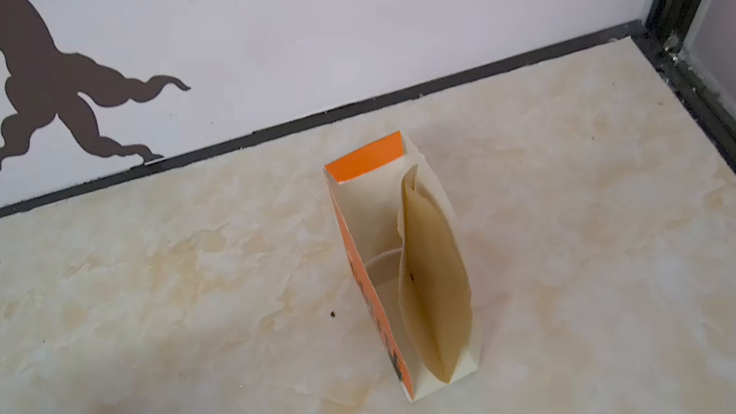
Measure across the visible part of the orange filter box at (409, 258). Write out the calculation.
Physical size: about 15.6 cm
Opposite edges: (361, 148), (462, 376)
Size in the image = sqrt((462 - 361)^2 + (376 - 148)^2) = 249 px
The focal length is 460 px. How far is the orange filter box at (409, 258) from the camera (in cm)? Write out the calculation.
Distance = focal length * physical size / size in the image = 460 * 15.6 / 249 = 28.8 cm
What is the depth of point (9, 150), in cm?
49.2
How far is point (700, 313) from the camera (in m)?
0.304
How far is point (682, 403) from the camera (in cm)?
28.1
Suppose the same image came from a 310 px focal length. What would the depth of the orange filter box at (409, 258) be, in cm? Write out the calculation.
Distance = focal length * physical size / size in the image = 310 * 15.6 / 249 = 19.4 cm
